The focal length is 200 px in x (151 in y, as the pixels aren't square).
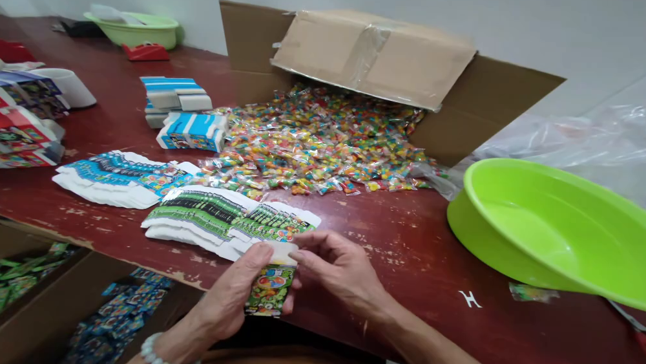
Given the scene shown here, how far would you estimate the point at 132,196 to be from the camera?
0.346 meters

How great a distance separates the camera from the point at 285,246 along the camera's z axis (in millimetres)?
246

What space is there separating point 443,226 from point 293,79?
0.654 m

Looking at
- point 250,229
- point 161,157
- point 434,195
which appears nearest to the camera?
point 250,229

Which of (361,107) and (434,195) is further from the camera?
(361,107)

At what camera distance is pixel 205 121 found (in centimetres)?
49.4

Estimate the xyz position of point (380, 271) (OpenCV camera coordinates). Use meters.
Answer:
(0.097, 0.205, 0.346)

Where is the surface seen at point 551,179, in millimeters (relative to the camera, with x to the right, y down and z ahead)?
(516, -3, 497)

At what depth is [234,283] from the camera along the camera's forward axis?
0.625 ft

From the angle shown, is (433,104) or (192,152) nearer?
(433,104)

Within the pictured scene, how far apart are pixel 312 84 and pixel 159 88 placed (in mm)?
385

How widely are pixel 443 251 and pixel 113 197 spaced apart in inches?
24.70

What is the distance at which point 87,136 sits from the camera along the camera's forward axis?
0.468 meters

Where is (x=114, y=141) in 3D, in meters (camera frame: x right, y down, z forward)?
(-0.505, -0.129, 0.470)

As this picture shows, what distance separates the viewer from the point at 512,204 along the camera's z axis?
508 mm

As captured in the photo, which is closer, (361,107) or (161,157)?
(161,157)

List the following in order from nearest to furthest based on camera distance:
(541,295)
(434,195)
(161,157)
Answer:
(541,295), (161,157), (434,195)

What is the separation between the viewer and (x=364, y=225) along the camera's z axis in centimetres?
41.3

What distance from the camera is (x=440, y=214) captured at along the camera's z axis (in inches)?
19.00

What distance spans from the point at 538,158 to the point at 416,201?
1.016 feet

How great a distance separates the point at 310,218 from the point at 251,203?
4.62 inches

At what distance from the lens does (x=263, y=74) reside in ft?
1.894

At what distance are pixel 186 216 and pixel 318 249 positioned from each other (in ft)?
0.749
